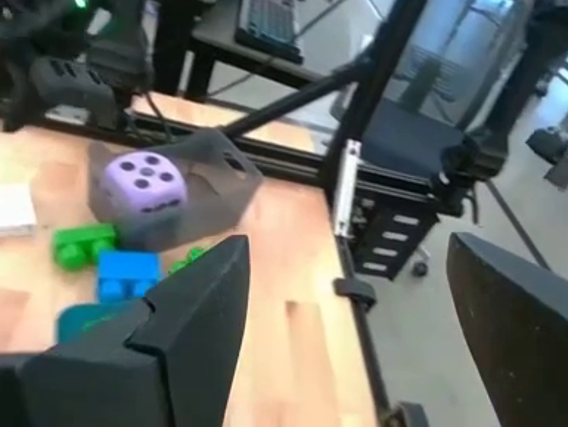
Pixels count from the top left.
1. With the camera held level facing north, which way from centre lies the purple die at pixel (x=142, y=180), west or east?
west
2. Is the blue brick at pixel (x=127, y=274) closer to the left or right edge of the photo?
left
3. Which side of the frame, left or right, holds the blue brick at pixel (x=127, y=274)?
left
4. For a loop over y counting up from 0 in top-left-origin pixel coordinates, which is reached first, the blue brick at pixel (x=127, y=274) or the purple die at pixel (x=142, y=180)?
the purple die
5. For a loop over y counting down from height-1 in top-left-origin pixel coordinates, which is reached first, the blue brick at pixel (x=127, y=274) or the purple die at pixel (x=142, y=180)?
the blue brick
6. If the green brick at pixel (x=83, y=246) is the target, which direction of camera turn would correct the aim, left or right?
left
